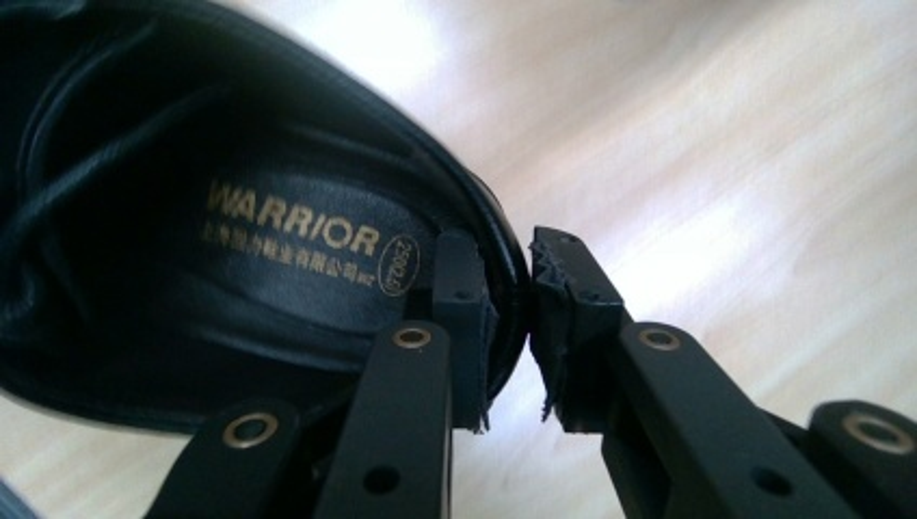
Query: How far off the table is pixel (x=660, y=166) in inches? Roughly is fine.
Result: 0
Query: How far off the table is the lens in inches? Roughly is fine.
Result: 7
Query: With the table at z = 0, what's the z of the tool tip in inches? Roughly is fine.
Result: 3
